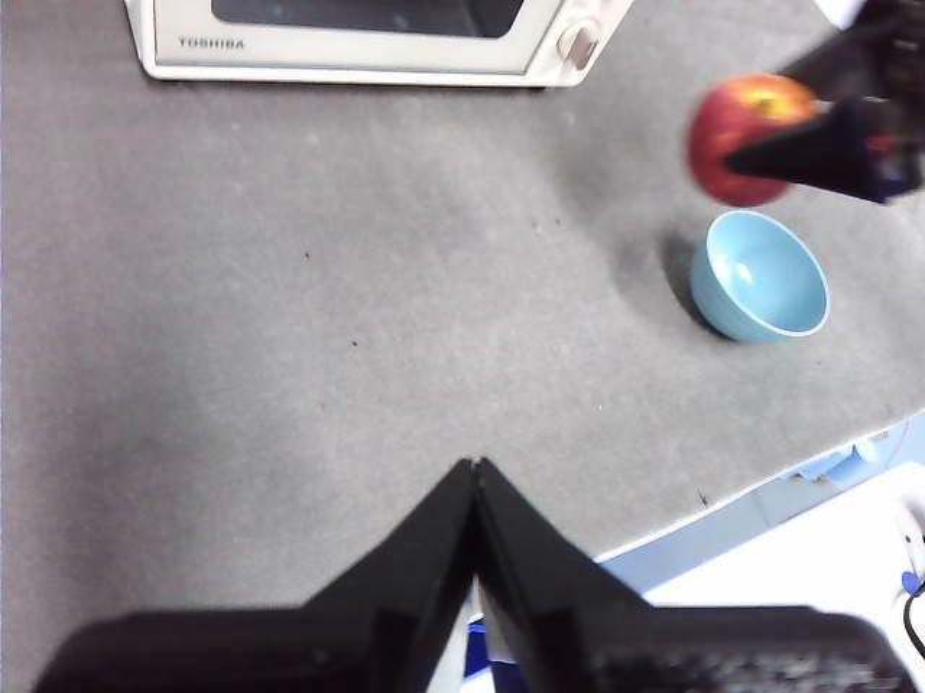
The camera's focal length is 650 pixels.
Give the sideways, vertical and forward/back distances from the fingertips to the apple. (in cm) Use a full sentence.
From the current fingertip position, the apple is reached by moving 15.0 cm right, 6.8 cm up and 28.4 cm forward.
